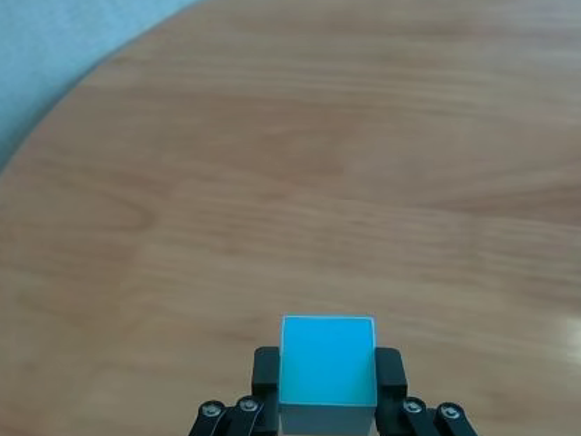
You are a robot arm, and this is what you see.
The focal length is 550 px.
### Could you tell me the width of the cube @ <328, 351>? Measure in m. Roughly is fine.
0.03 m.

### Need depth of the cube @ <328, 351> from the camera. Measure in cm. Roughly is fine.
17 cm.

